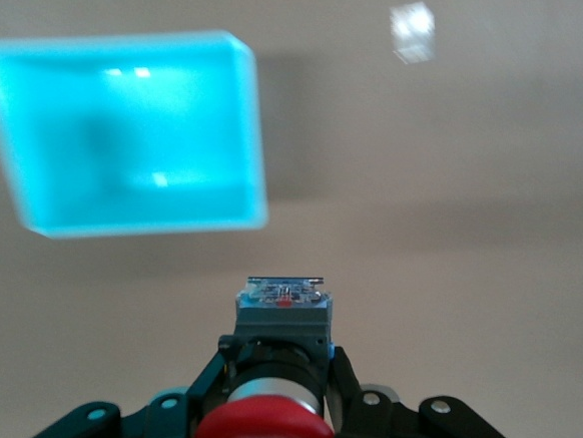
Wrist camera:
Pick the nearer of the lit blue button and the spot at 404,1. No lit blue button in view.
whats closer to the camera the red button or the spot at 144,258 red button
How far is the spot at 119,262 from me, looking through this camera? Answer in millimeters. No need to be exact. Digits only. 329
What is the distance between the camera and the spot at 116,128? Answer in millimeters. No need to be exact. Digits only. 292
